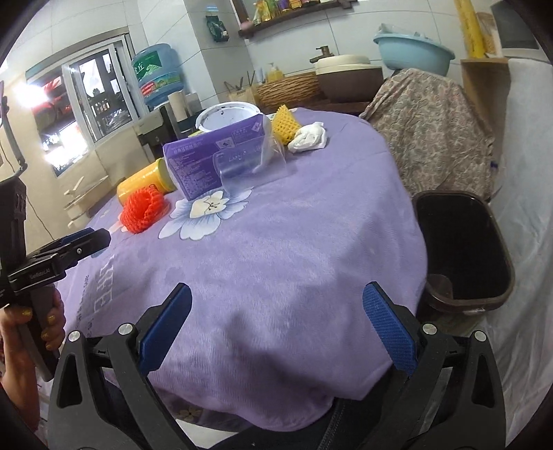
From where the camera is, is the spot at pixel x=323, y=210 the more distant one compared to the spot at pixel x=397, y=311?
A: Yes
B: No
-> A
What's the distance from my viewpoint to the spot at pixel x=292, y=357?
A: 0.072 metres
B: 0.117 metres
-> B
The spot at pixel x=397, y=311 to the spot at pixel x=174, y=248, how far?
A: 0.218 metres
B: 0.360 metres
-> A
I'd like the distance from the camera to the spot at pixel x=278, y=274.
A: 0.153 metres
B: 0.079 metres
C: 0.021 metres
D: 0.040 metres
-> A
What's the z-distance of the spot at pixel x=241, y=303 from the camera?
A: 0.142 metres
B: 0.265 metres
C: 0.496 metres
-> A
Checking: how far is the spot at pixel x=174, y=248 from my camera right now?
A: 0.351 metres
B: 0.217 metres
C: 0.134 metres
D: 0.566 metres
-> B
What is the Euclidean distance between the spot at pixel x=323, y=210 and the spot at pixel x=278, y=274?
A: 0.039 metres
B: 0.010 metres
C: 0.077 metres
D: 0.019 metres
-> C
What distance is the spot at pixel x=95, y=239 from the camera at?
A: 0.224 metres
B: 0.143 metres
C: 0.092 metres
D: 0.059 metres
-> B
